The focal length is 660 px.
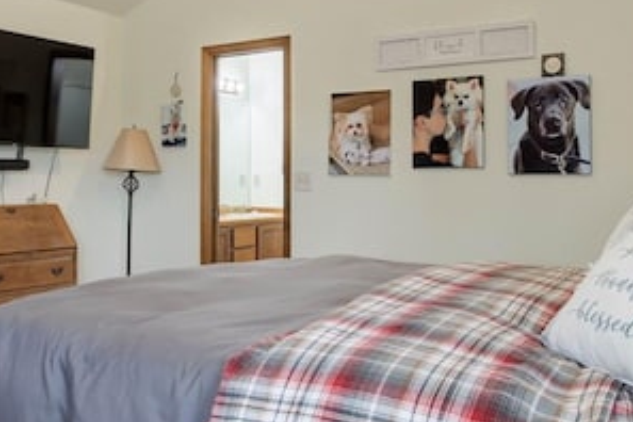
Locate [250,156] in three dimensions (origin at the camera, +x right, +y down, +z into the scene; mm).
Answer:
(-679, -549, 6514)

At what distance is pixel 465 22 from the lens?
3.73 meters

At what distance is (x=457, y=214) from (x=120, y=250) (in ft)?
8.52

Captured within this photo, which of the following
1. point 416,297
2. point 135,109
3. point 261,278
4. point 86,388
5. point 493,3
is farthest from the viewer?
point 135,109

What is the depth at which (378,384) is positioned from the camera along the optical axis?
105 centimetres

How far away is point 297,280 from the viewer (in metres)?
2.00

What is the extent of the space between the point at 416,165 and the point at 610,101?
1037 mm

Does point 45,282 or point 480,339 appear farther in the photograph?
point 45,282

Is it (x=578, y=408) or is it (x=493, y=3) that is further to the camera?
(x=493, y=3)

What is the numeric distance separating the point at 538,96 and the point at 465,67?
423 mm

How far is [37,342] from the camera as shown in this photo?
1.34 m

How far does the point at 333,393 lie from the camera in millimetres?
1053

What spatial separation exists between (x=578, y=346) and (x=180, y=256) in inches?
148

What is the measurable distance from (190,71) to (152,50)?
0.41 m

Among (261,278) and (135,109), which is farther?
(135,109)

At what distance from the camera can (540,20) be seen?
3.55m

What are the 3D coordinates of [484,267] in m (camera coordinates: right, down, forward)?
(0.51, 0.17, 2.11)

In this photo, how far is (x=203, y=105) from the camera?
4560 mm

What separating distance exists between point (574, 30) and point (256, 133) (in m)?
3.60

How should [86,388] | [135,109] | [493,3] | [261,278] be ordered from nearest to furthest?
[86,388] < [261,278] < [493,3] < [135,109]

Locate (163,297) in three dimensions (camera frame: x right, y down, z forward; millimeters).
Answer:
(-395, 218, 1653)

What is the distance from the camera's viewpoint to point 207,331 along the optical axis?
1315mm

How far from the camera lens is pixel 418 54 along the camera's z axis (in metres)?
3.85
